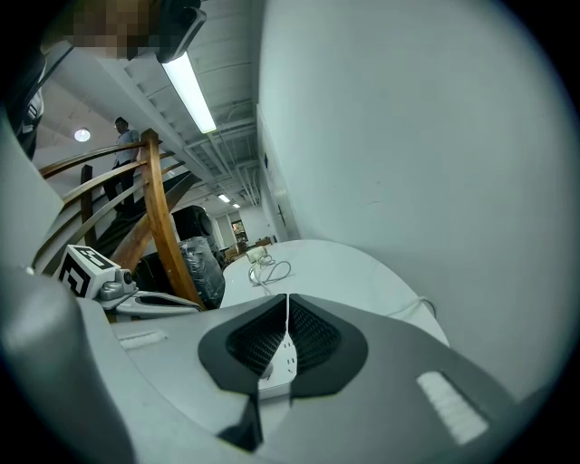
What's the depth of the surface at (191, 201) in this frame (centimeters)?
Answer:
325.7
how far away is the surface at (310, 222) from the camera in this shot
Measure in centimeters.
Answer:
90.2
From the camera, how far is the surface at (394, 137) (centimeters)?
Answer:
21.3
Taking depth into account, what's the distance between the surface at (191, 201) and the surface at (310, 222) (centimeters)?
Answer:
369.3
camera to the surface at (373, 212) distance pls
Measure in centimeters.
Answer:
35.8
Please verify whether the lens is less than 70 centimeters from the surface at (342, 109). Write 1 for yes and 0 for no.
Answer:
1
